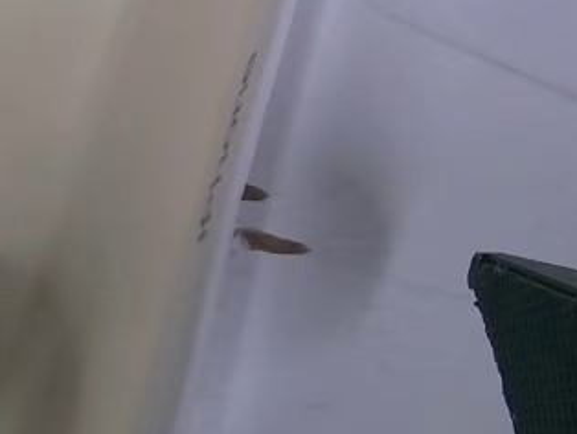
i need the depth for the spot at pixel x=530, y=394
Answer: 9.3 centimetres
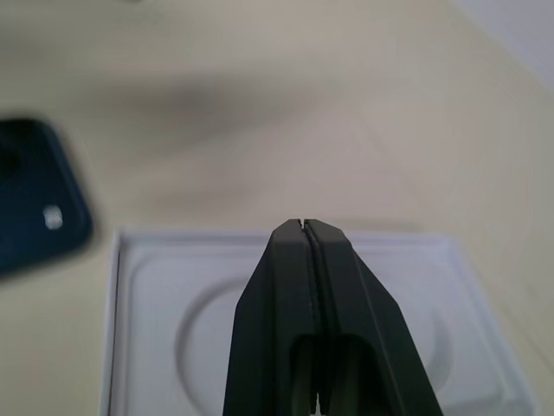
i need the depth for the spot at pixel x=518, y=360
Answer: 15.6 centimetres
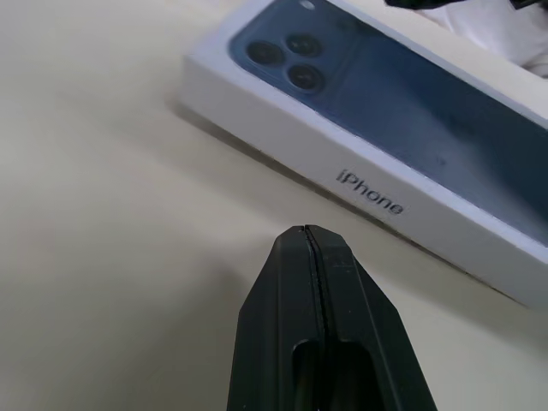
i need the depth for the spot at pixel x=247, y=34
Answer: 11.2 centimetres
